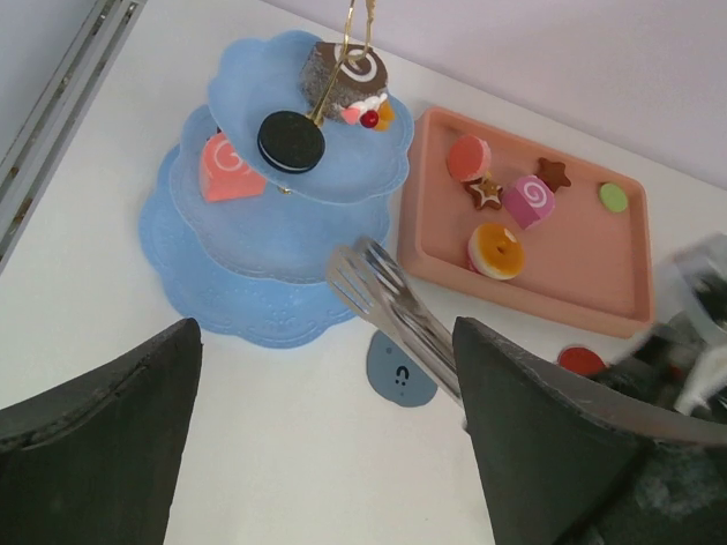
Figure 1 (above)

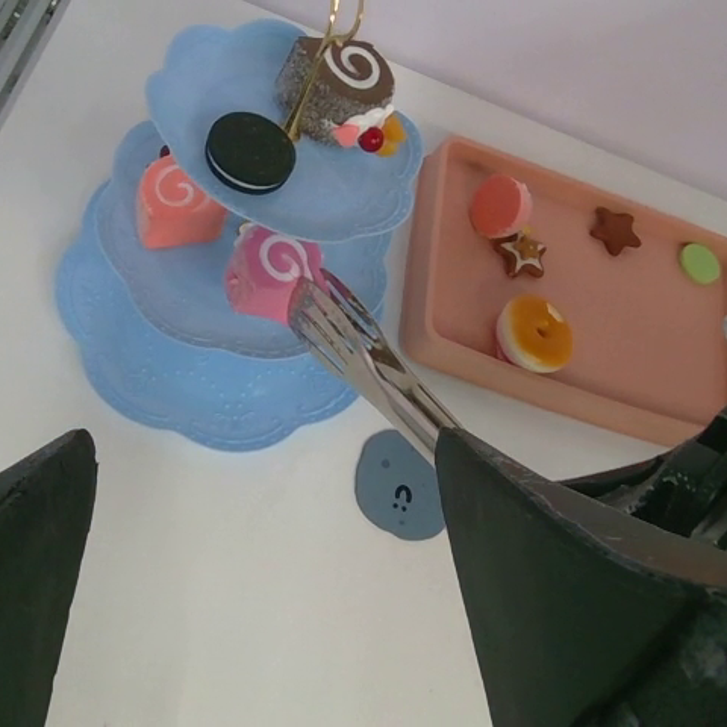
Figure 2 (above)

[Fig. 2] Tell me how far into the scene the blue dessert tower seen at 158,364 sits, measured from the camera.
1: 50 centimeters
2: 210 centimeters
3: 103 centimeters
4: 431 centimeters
1: 50 centimeters
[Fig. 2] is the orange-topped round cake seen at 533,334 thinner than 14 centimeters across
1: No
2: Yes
2: Yes
